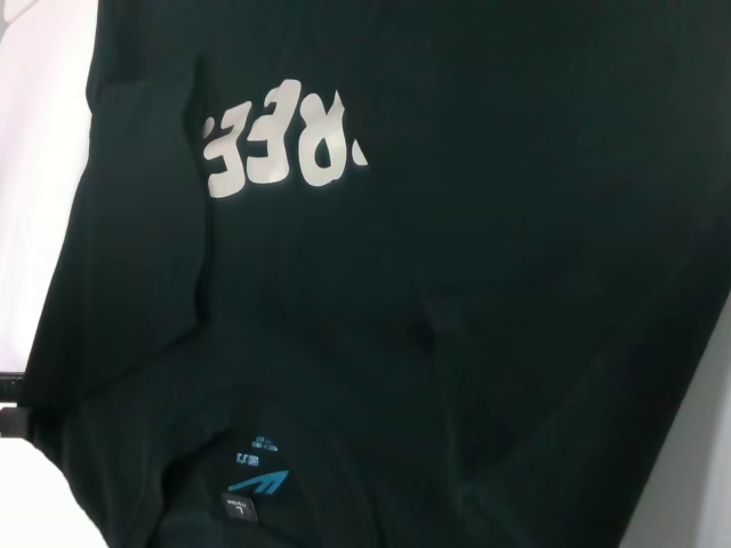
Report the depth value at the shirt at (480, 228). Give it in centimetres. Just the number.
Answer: 26
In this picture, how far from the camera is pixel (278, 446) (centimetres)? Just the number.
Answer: 33
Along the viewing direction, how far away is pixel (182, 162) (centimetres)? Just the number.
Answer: 42
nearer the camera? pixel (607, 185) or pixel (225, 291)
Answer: pixel (607, 185)
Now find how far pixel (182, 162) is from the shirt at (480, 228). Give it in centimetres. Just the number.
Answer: 23
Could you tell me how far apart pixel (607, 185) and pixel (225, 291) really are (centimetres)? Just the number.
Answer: 21
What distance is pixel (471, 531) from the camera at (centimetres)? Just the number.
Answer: 25
